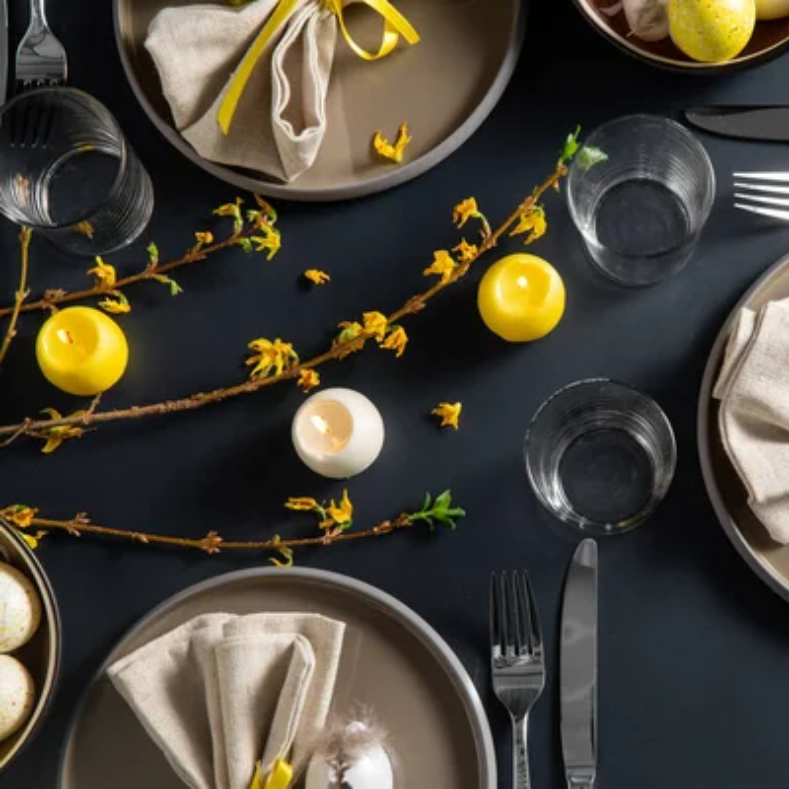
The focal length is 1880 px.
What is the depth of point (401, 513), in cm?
92.9
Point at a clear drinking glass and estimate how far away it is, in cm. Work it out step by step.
Location: (642, 198)
Edges: (628, 285), (655, 117)
Span in the image = sqrt((655 - 628)**2 + (285 - 117)**2) = 170 px
Actual span ~ 8.5 cm
Depth = focal length * actual span / span in the image = 1880 * 8.5 / 170 = 94.0 cm
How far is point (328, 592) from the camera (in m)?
0.904
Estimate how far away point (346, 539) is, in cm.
92.3
